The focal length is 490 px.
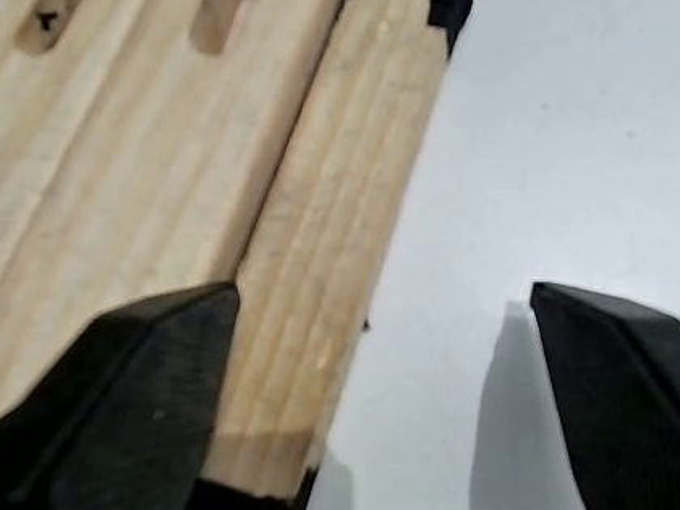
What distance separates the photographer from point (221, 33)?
4.83 inches

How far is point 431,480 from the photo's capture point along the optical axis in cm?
9.4

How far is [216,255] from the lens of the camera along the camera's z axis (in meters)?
0.103

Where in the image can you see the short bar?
(329, 242)

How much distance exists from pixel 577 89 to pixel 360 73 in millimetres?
53

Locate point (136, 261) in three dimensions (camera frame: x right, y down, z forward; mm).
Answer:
(-41, 1, 103)

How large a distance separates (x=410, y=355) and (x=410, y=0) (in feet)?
0.280

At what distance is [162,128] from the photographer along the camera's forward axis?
11.2 centimetres

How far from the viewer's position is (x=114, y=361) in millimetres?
63

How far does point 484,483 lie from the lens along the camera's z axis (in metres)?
0.093

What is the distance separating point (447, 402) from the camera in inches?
3.89

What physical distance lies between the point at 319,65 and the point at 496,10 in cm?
4.9

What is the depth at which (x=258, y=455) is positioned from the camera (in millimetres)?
94

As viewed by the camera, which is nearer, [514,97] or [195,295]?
[195,295]

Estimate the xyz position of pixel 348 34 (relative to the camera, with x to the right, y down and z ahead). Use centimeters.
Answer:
(0.2, -5.2, 12.1)

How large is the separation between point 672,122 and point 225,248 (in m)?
0.106
